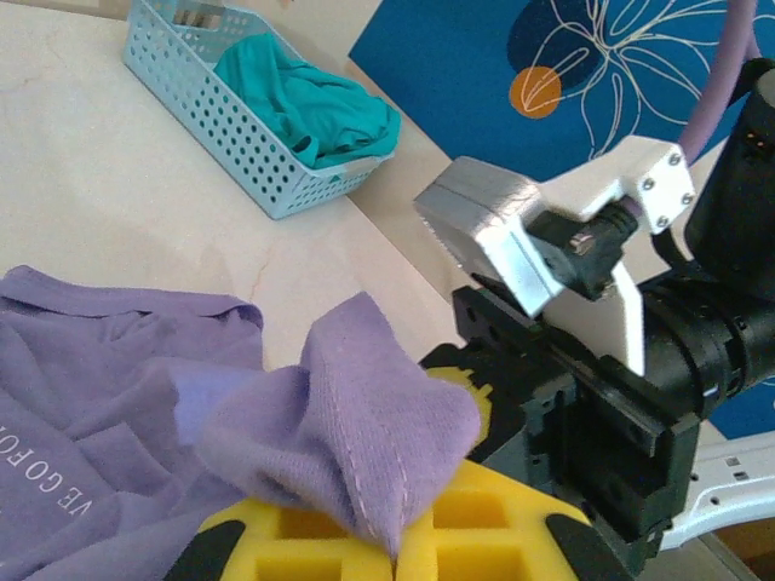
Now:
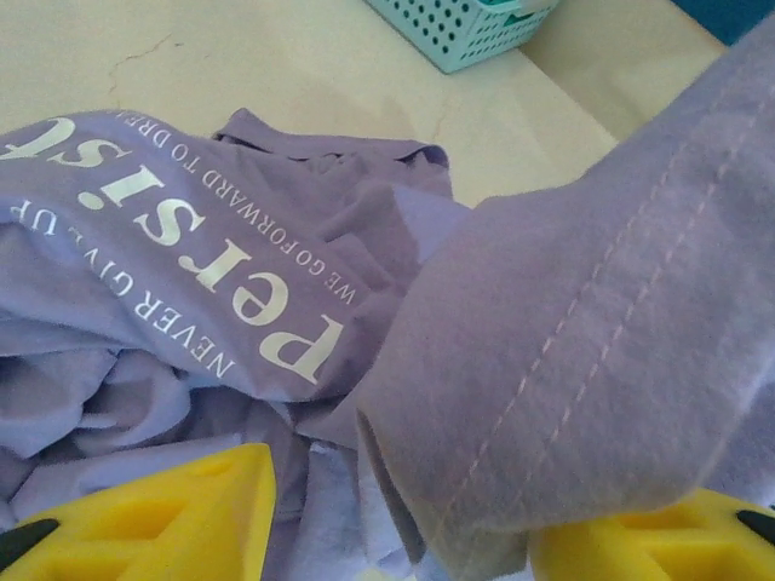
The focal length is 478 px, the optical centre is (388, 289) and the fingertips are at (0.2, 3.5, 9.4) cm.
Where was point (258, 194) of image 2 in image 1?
[17, 378]
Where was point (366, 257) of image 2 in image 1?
[137, 452]
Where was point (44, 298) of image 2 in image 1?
out of view
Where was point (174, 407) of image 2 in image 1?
out of view
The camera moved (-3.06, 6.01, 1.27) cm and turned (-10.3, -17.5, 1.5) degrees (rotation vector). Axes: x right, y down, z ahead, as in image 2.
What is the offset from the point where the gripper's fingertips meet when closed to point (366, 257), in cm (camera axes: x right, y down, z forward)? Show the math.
Match in image 1: (137, 452)
Lens distortion: small
Corrected for the turn = (137, 452) rotated by (10.3, 17.5, -1.5) degrees = (311, 353)
Parallax in y = 353 - 257 = 96 px
Pixels from centre = 353 - 289 = 64 px
Depth = (focal length * move down - pixels from centre * move ahead) / parallax = (478 * 6.01 - 64 * 1.27) / 96 = (2872.78 - 81.28) / 96 = 2791.5 / 96 = 29.1 cm
Right of the camera = (x - centre x) * depth / focal length = (366 - 388) * 29.1 / 478 = -1.3 cm
Down from the camera = (y - centre y) * depth / focal length = (257 - 289) * 29.1 / 478 = -1.9 cm
Offset = (right, down, depth) - fingertips = (-1.3, -1.9, 29.1) - (0.2, 3.5, 9.4) = (-1.5, -5.4, 19.7) cm
If I closed now, would that point be between the fingertips? no
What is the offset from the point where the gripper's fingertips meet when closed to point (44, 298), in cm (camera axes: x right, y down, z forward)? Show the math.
Match in image 1: out of view, so can't triangulate
Estimated depth ~ 19.7 cm
Right of the camera ~ -14.4 cm
Down from the camera ~ 0.4 cm
Offset = (right, down, depth) - fingertips = (-14.4, 0.4, 19.7) - (0.2, 3.5, 9.4) = (-14.6, -3.1, 10.3) cm
If I closed now, would that point be between the fingertips? no
